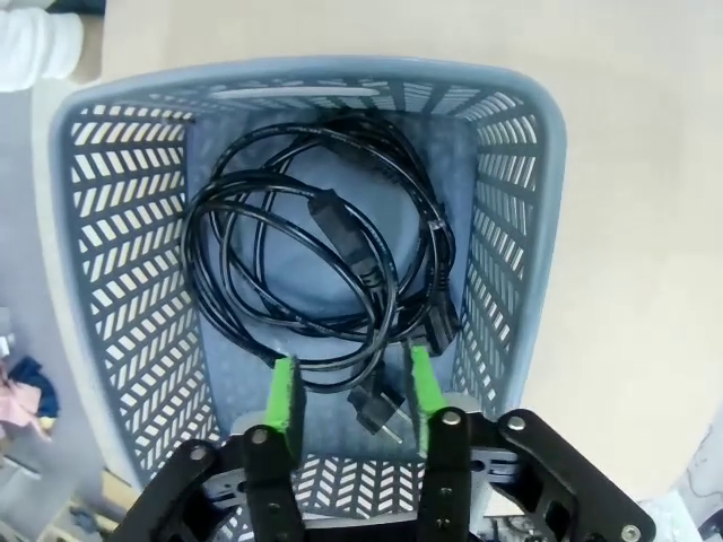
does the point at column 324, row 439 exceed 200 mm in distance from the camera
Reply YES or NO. YES.
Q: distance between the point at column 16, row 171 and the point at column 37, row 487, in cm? ~246.6 cm.
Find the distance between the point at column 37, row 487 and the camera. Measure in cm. ~212.5 cm.
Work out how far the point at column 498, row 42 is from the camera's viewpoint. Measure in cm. ~22.4 cm.
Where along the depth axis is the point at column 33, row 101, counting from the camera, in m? ~1.182 m.
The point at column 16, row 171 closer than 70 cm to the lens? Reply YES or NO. NO.
